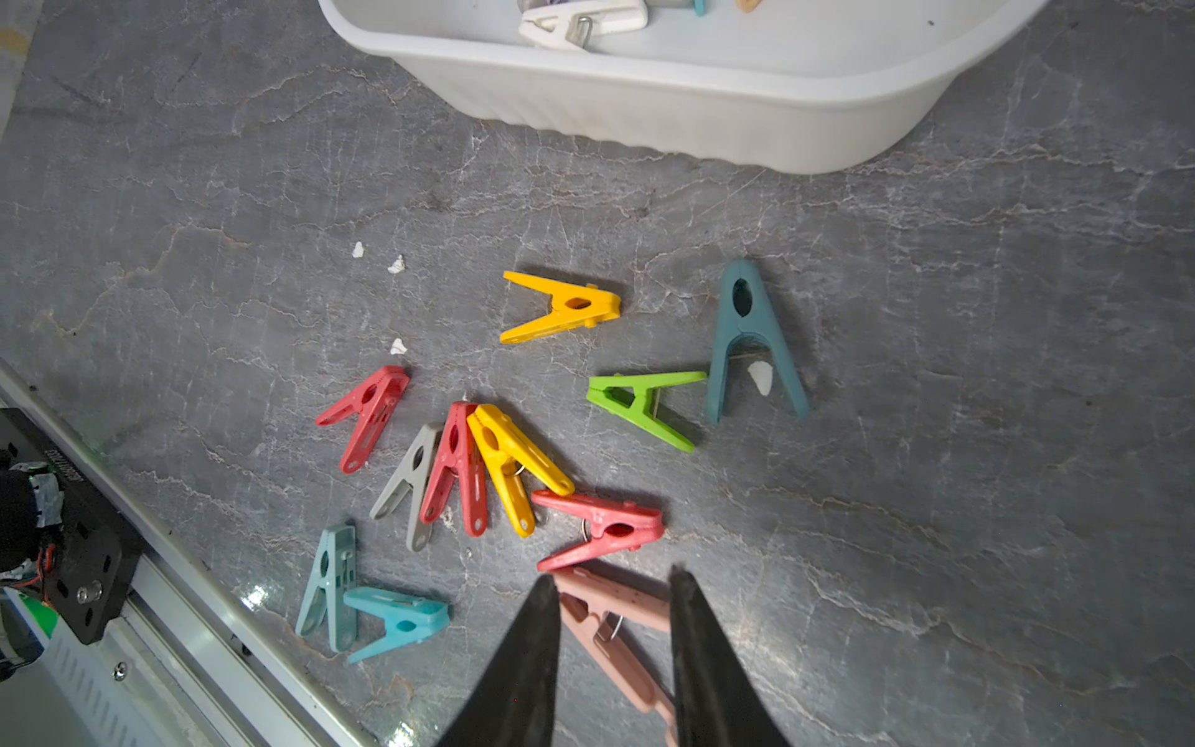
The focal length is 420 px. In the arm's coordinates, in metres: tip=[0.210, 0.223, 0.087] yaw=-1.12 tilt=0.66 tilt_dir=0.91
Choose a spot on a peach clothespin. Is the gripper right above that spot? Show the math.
Peach clothespin: pixel (595, 597)
Where the gripper would land: (672, 522)
Gap right in the image ≈ -0.027 m
Gap up in the image ≈ -0.025 m
Image right, in the arm's axes = (cos(yaw), sin(yaw)) = (cos(-1.12), sin(-1.12)) = (0.436, -0.900)
Image up, in the arm's axes = (-sin(yaw), cos(yaw)) = (0.900, 0.436)
Move = gap right × image right + gap up × image up = -0.027 × (0.436, -0.900) + (-0.025) × (0.900, 0.436) = (-0.034, 0.013) m
Target = tip + move = (0.210, 0.223) + (-0.034, 0.013) = (0.176, 0.236) m
Length of the move = √((-0.034)² + 0.013²) = 0.036 m
Lined up (within 0.02 m)? 0.036 ≥ 0.02, so no
